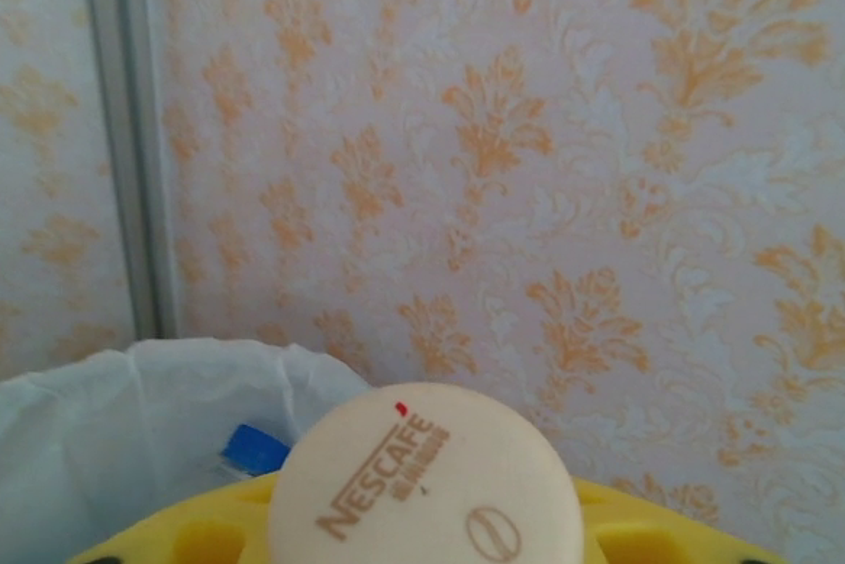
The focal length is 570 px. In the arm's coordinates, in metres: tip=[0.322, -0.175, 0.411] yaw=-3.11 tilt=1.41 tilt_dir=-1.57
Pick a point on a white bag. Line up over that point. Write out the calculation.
White bag: pixel (71, 451)
Spot straight below the gripper: (429, 496)
Error right in the image ≈ -0.135 m
Error up in the image ≈ 0.104 m
Image right, in the arm's axes = (cos(yaw), sin(yaw)) = (cos(-3.11), sin(-3.11)) = (-1.000, -0.032)
Image up, in the arm's axes = (-sin(yaw), cos(yaw)) = (0.032, -1.000)
Move = error right · image right + error up · image up = -0.135 · (-1.000, -0.032) + 0.104 · (0.032, -1.000) = (0.138, -0.100) m
Target = tip + move = (0.322, -0.175) + (0.138, -0.100) = (0.460, -0.275) m
Distance to move = √(0.138² + (-0.100)²) = 0.170 m
Lined up already (within 0.02 m)? 0.170 ≥ 0.02, so no
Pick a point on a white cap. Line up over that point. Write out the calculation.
White cap: pixel (426, 519)
Spot straight below the gripper: (429, 496)
Error right in the image ≈ -0.006 m
Error up in the image ≈ -0.022 m
Image right, in the arm's axes = (cos(yaw), sin(yaw)) = (cos(-3.11), sin(-3.11)) = (-1.000, -0.032)
Image up, in the arm's axes = (-sin(yaw), cos(yaw)) = (0.032, -1.000)
Move = error right · image right + error up · image up = -0.006 · (-1.000, -0.032) + (-0.022) · (0.032, -1.000) = (0.005, 0.022) m
Target = tip + move = (0.322, -0.175) + (0.005, 0.022) = (0.327, -0.153) m
Distance to move = √(0.005² + 0.022²) = 0.023 m
Lined up already (within 0.02 m)? 0.023 ≥ 0.02, so no
